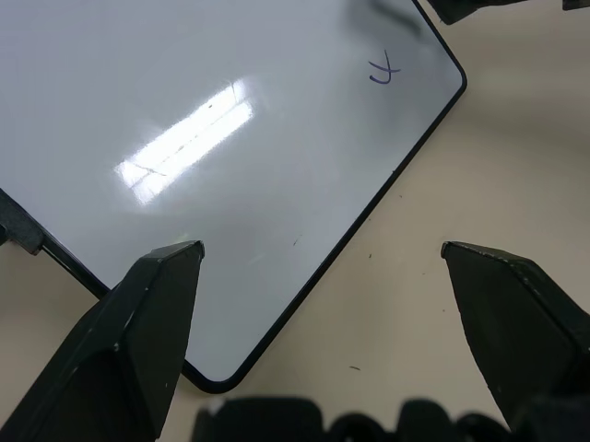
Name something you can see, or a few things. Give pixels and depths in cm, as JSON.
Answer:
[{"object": "squiggle", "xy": [387, 70], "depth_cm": 23.4}]

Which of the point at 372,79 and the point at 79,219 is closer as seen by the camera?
the point at 79,219

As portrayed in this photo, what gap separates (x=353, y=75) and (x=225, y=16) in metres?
0.08

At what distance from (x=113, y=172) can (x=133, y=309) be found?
0.328ft

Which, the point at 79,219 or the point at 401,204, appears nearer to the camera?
the point at 79,219

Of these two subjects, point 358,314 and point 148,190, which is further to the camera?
point 358,314

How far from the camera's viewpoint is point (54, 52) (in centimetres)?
14.1

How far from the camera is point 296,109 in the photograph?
0.19 m

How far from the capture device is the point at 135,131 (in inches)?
5.98

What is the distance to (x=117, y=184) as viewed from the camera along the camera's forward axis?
0.477ft

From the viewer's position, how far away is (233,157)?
0.17m

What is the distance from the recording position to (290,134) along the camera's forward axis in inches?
7.49

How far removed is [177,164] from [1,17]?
0.08 m

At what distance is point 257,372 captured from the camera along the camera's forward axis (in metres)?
0.16

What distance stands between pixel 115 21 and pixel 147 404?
158mm

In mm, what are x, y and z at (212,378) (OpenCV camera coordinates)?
(-35, 67, 153)

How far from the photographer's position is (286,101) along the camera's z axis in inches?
7.55

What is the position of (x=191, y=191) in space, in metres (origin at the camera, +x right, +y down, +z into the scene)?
(-0.046, -0.014, 0.160)
